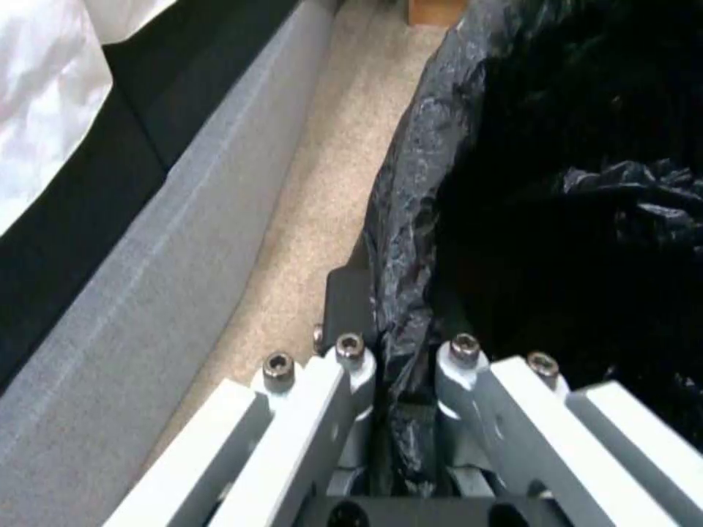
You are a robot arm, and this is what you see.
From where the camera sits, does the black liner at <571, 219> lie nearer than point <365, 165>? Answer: yes
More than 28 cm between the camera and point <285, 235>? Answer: yes
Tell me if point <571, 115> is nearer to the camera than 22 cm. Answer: yes
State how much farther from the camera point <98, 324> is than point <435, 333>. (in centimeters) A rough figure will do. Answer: 25
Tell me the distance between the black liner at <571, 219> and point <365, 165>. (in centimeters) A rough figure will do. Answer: 51
